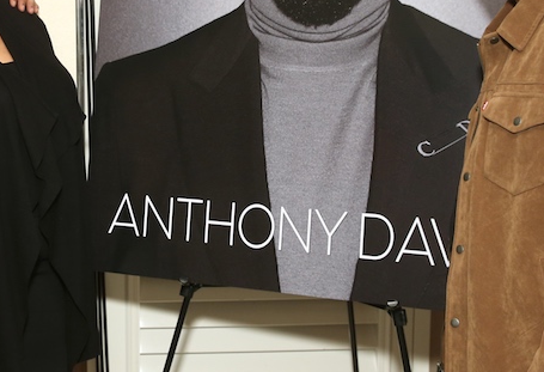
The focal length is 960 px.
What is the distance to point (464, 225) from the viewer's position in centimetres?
160

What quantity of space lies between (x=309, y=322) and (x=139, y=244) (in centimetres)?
83

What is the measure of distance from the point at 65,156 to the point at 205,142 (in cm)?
33

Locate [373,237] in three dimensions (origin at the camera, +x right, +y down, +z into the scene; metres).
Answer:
(0.20, 0.10, 1.93)

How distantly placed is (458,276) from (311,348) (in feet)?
4.00

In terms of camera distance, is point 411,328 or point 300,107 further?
point 411,328

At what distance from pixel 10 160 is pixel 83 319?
436mm

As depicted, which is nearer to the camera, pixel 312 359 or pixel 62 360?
pixel 62 360

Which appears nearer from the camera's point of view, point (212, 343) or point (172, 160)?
point (172, 160)

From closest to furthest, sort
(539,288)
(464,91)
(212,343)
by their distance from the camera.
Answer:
(539,288), (464,91), (212,343)

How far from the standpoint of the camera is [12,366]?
2066mm

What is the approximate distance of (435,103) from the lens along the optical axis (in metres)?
1.89

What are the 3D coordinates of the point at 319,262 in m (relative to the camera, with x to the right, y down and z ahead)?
(0.09, 0.15, 1.96)

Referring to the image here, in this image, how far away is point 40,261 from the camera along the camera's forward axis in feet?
6.97

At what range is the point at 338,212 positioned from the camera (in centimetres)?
194

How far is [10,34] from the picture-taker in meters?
2.11

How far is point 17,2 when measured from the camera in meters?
2.23

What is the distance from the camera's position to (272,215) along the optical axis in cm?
197

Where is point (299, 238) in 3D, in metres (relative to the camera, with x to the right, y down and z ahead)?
(0.05, 0.10, 1.97)

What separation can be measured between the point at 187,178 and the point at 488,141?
704mm

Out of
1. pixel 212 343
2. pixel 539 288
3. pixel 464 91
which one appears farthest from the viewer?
pixel 212 343

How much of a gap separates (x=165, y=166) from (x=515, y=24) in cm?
82

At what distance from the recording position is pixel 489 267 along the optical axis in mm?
1548
